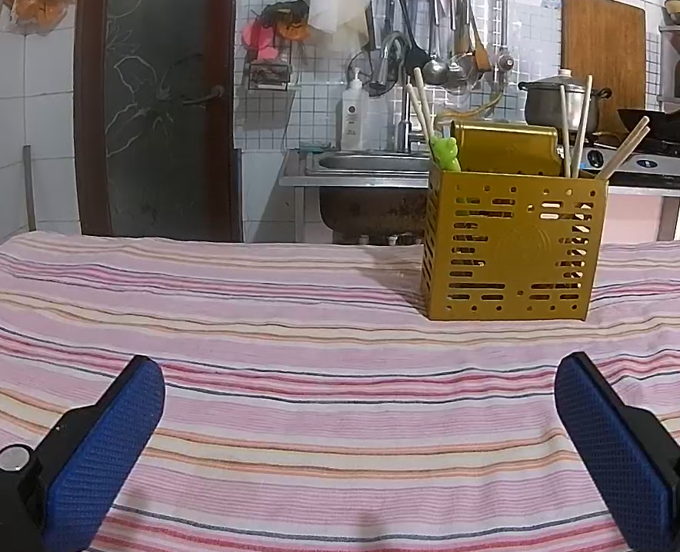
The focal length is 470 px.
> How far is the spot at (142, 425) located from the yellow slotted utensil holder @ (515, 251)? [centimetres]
34.7 centimetres
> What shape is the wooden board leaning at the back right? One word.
Rectangular
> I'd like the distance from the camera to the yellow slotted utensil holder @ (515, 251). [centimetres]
38.1 centimetres
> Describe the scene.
A kitchen is seen from across a surface covered with a pink striped cloth, where a gold slotted holder with light sticks stands. Behind it are a sink, a stove with a pot, hanging utensils and a dark-framed door. Two blue gripper pads reach in from the lower corners.
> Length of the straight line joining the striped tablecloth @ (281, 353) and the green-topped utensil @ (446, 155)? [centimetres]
19.5 centimetres
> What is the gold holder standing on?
The gold holder is standing on the striped cloth.
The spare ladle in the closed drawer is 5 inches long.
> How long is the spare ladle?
5 inches
